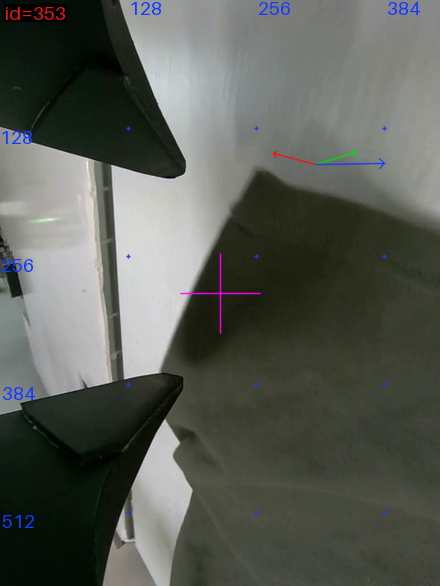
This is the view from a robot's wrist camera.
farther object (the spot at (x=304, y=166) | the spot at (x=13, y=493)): The spot at (x=304, y=166)
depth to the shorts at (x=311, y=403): 158 mm
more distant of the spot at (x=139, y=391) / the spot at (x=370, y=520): The spot at (x=370, y=520)
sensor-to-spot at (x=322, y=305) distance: 145 mm
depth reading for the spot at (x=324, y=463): 157 mm
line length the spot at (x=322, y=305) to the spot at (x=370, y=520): 95 mm
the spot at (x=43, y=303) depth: 681 mm
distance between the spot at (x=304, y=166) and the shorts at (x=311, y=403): 101 mm
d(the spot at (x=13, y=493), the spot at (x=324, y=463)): 130 mm
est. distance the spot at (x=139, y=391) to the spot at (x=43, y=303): 633 mm
